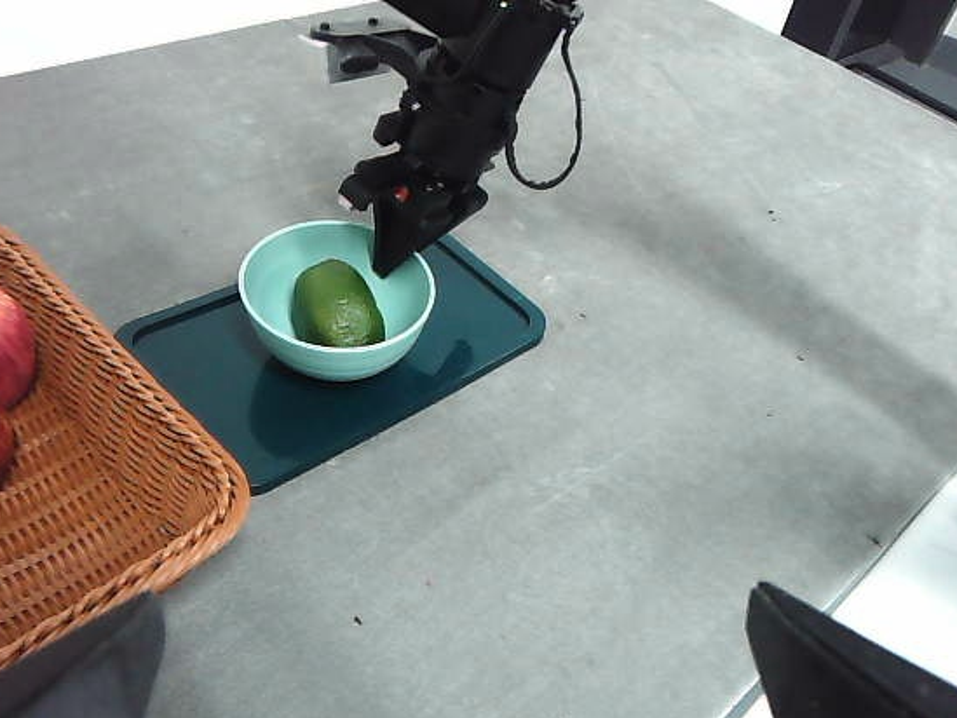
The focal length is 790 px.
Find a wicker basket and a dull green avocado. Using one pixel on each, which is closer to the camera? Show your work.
Wicker basket: pixel (81, 506), depth ≈ 42.7 cm
Dull green avocado: pixel (337, 304), depth ≈ 50.2 cm
Comparison: 42.7 < 50.2
Closer: wicker basket
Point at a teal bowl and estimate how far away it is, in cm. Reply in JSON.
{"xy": [276, 335], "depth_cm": 47.3}
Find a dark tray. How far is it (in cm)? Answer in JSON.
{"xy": [325, 410], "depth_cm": 50.4}
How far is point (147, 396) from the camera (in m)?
0.413
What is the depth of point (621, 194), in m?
0.724
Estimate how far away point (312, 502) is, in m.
0.459
